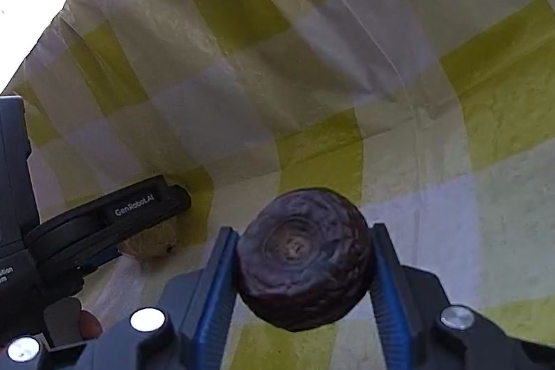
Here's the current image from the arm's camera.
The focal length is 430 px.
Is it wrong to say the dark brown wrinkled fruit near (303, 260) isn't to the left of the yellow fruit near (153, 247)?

no

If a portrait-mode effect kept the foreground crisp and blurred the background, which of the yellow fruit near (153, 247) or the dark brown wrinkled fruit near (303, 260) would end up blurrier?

the yellow fruit

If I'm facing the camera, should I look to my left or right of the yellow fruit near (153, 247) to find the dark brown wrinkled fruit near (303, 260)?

left

